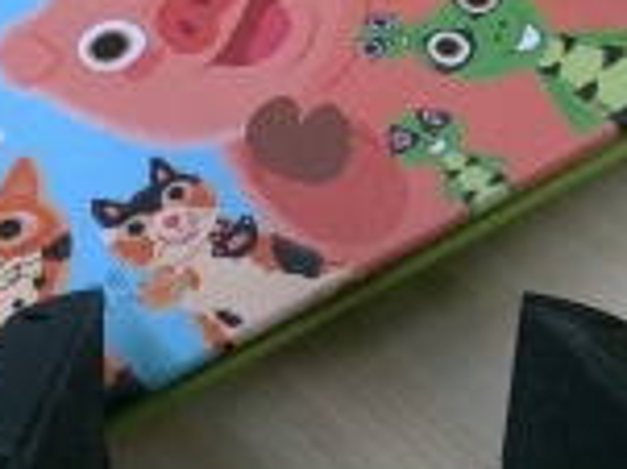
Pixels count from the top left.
The z-distance from the camera to point (6, 296) is 11.1cm.
The distance of point (6, 296) from point (321, 251) is about 4.1cm.
Seen from the camera, point (259, 114) lies at a depth of 13.3cm.
The z-distance from the camera to point (14, 433) is 6.8cm.
In this image, the depth of point (404, 313) is roughly 14.5cm.
The image puts point (429, 321) at a depth of 14.4cm.
